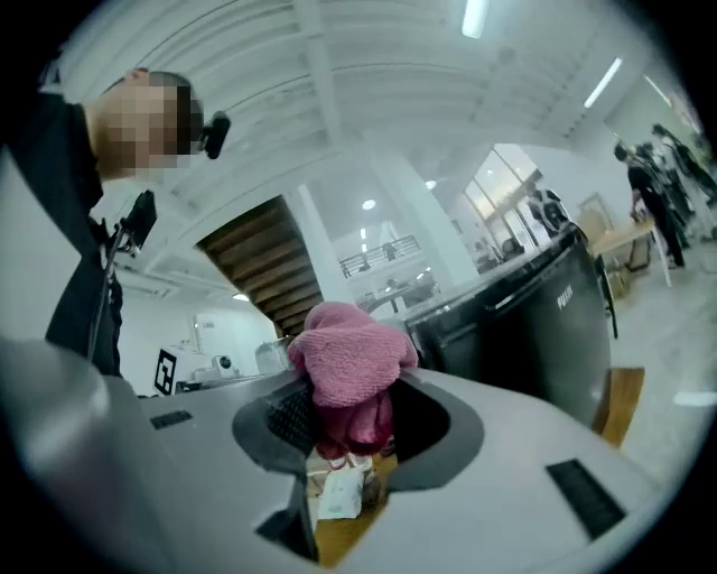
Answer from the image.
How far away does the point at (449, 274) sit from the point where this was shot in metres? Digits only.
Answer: 1.07
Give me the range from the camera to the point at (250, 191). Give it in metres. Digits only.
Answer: 1.35
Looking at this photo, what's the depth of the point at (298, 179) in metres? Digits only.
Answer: 1.49
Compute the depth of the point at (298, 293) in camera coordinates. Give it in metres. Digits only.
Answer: 2.72
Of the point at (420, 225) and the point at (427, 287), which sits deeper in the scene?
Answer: point at (427, 287)
